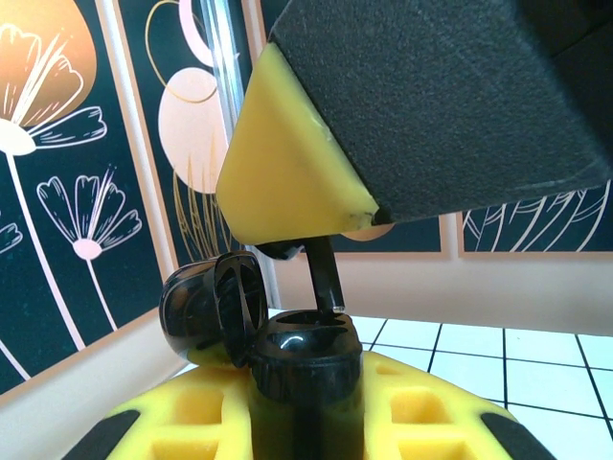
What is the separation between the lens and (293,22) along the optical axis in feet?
0.191

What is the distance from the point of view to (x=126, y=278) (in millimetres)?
605

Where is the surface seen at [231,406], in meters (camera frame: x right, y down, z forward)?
(-0.012, 0.030, 0.064)

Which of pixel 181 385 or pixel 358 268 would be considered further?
pixel 358 268

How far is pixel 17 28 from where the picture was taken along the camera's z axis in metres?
0.477

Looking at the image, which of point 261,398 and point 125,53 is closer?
point 261,398

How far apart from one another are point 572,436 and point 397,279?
0.402 meters

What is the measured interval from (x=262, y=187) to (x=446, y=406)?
0.169 feet

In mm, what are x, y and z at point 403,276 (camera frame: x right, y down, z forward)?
(201, 90, 770)

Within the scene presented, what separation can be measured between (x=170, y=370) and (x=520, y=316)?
642mm

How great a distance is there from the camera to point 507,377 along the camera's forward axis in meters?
0.515

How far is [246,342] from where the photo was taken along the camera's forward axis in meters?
0.071

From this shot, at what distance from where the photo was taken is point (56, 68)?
1.692 feet

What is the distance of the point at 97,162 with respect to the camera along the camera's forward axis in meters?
0.565

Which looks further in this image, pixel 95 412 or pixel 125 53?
pixel 125 53

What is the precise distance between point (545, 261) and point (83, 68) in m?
0.801

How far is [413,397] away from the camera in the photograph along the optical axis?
0.070 meters

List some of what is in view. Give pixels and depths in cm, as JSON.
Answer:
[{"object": "case", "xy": [306, 359], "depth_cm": 6.0}, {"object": "black earbud", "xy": [326, 273], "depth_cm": 8.3}]
